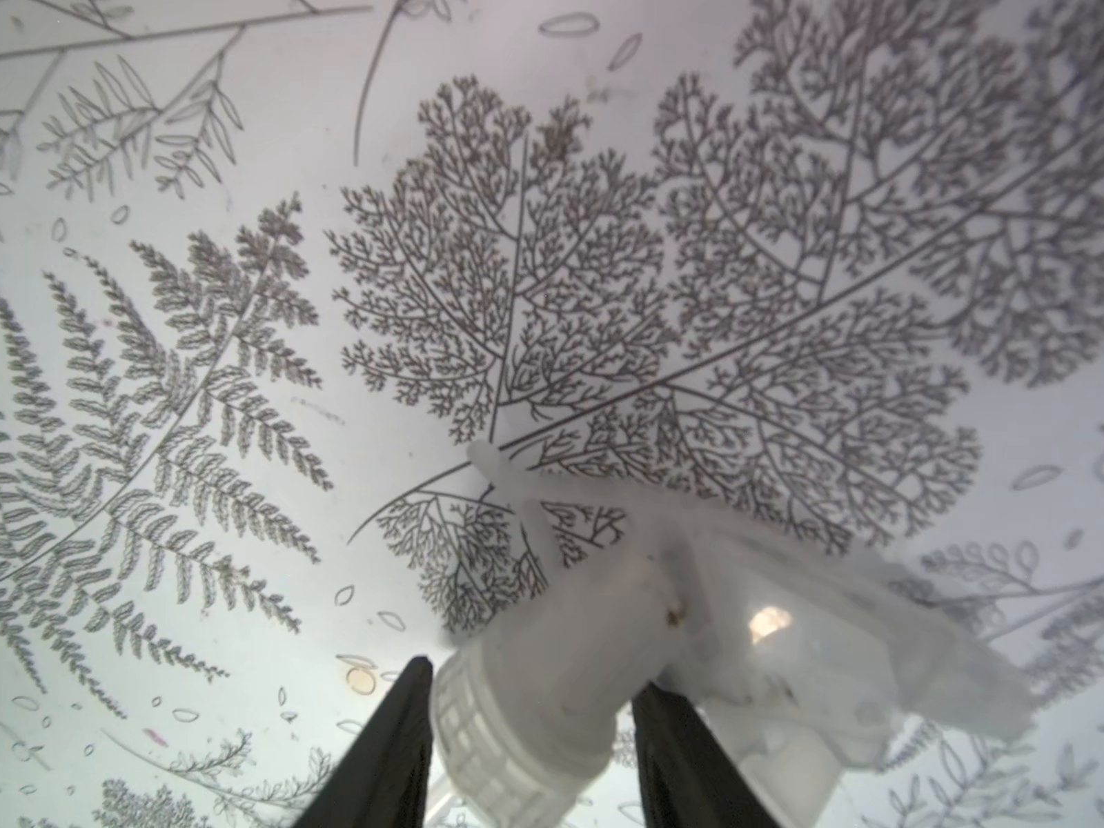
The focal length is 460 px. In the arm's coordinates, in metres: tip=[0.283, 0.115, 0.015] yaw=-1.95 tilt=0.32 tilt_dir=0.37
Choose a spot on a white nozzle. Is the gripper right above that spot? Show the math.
White nozzle: pixel (575, 646)
Going straight down, the gripper lands at: (531, 682)
Offset right in the picture ≈ 0.009 m
Offset up in the picture ≈ 0.020 m
Picture right, in the arm's axes = (cos(yaw), sin(yaw)) = (cos(-1.95), sin(-1.95)) = (-0.370, -0.929)
Picture up, in the arm's axes = (-sin(yaw), cos(yaw)) = (0.929, -0.370)
Move = offset right × picture right + offset up × picture up = 0.009 × (-0.370, -0.929) + 0.020 × (0.929, -0.370) = (0.015, -0.016) m
Goal = tip + move = (0.283, 0.115) + (0.015, -0.016) = (0.298, 0.099) m
Distance to move = √(0.015² + (-0.016)²) = 0.022 m
Lined up (within 0.02 m)? 0.022 ≥ 0.02, so no
